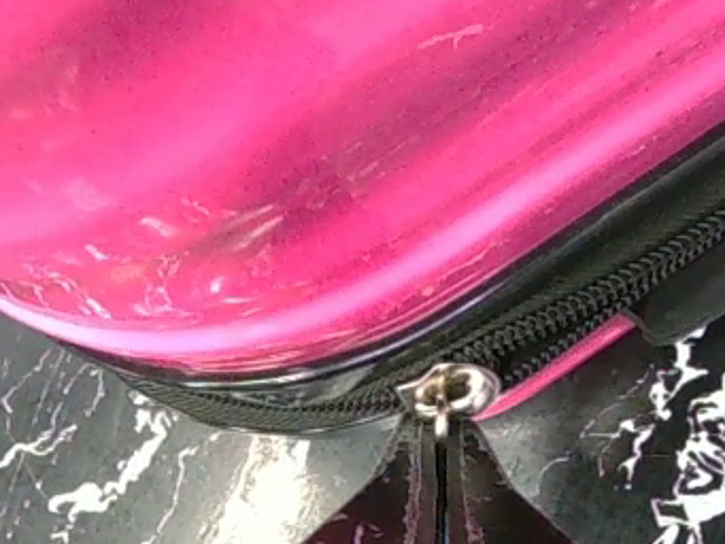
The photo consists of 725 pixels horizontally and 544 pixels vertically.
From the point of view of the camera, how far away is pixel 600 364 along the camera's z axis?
9.66 inches

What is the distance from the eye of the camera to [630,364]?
0.242 metres

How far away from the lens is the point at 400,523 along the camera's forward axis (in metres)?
0.096

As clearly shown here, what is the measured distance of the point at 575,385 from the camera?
0.246 meters

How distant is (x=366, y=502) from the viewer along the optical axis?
0.102 meters

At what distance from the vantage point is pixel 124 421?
0.975 ft

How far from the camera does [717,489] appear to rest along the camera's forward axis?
0.226 m

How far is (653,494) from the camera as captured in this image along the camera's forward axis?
0.232m

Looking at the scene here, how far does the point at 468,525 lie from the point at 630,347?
6.59 inches

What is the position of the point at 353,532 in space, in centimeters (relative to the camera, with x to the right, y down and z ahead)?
(-0.1, 2.9, 9.2)

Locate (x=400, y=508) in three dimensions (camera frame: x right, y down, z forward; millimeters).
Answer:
(5, 29, 100)

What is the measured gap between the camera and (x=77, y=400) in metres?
0.306

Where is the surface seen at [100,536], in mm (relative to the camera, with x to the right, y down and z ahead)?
(-89, 91, 290)

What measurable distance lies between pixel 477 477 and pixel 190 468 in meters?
0.197

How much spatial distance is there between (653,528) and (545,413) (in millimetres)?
46

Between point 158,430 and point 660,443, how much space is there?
167 mm
